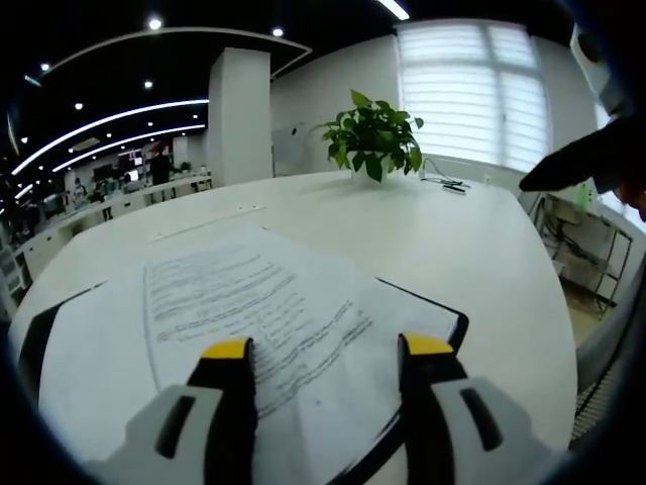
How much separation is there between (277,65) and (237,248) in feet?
14.412

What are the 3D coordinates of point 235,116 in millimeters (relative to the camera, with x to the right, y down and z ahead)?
(-1147, -1606, 2207)

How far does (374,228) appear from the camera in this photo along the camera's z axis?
0.326 meters

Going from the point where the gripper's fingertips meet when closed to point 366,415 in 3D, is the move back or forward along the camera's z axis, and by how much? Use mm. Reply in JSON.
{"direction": "back", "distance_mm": 44}

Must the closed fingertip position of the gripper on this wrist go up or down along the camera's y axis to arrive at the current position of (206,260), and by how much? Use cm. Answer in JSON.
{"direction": "up", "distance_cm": 3.7}

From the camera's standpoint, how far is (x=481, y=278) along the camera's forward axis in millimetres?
184

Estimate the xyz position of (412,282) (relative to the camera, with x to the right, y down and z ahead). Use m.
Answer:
(0.084, 0.039, 0.189)

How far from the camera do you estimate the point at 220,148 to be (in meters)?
2.273

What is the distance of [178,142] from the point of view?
4.932 metres

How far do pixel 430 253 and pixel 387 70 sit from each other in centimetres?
275.3

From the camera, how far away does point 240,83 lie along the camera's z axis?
2053 mm

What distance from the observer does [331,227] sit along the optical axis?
33.4 cm

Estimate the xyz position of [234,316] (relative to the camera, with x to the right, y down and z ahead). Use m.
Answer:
(-0.066, 0.054, 0.137)

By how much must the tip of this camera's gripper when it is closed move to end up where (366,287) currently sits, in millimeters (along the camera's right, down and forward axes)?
(31, -21, 54)

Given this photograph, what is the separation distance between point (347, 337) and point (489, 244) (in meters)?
0.291

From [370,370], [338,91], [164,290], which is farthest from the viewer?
[338,91]

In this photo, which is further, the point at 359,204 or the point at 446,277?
the point at 359,204

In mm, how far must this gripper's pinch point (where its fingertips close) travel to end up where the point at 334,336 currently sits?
7

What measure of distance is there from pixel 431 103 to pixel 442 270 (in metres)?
2.405

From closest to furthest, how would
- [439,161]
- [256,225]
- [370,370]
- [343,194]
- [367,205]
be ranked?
[370,370]
[256,225]
[367,205]
[343,194]
[439,161]

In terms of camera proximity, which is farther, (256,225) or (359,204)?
(359,204)

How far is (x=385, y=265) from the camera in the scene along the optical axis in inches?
8.75

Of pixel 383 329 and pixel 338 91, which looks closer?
pixel 383 329

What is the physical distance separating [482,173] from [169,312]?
2364mm

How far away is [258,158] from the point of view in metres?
2.673

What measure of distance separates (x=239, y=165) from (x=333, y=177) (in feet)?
6.516

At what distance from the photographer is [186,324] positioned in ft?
0.405
